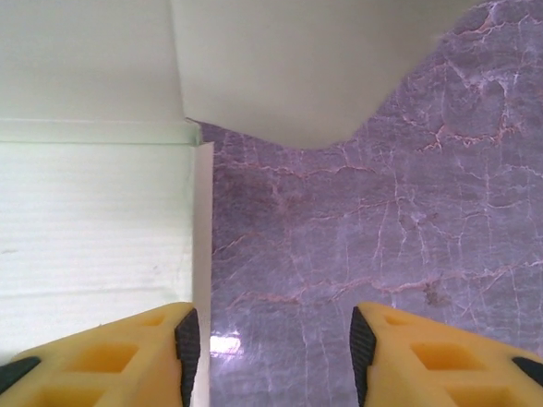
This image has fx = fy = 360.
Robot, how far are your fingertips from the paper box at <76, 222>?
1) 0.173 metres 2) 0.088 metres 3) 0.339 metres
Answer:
2) 0.088 metres
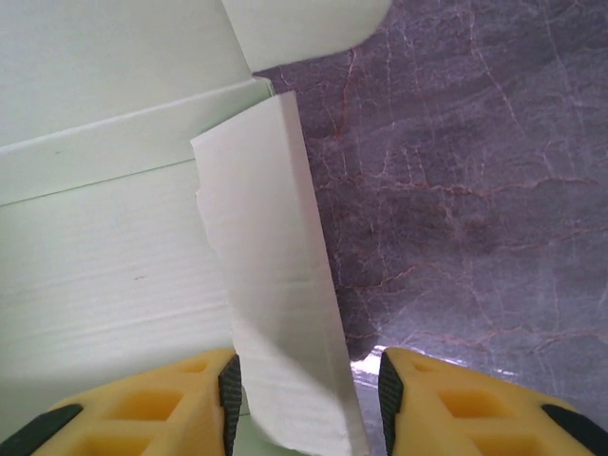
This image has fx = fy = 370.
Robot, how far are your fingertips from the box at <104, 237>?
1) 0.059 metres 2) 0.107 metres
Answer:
2) 0.107 metres
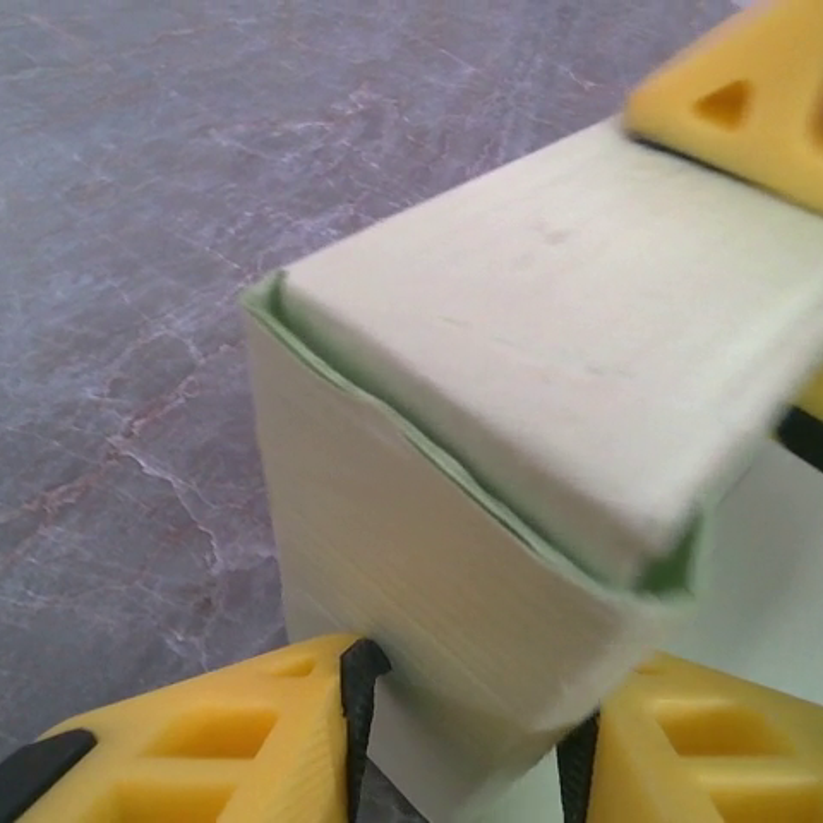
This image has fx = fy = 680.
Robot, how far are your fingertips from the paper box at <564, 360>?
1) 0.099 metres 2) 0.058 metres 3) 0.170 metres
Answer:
2) 0.058 metres
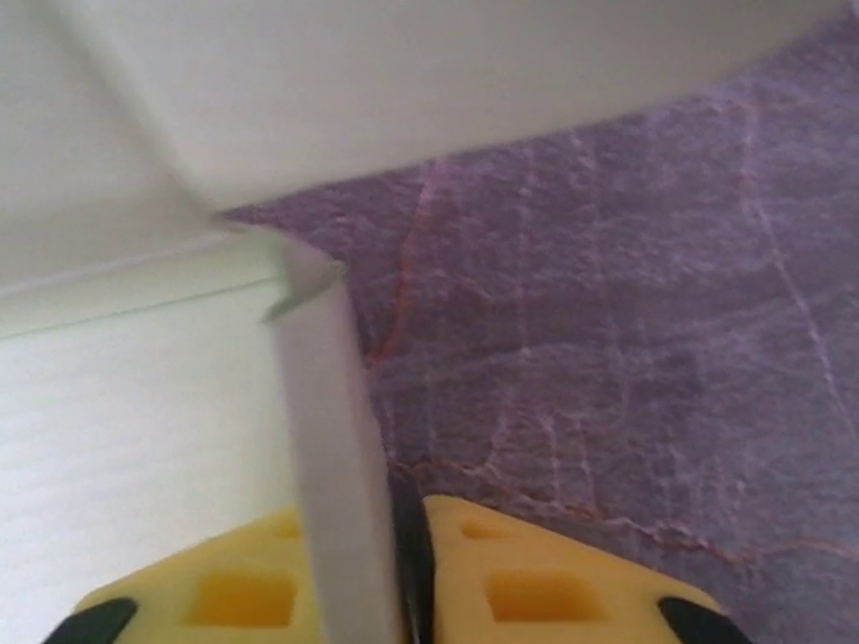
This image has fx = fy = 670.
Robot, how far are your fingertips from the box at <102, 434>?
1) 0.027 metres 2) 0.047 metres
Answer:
2) 0.047 metres
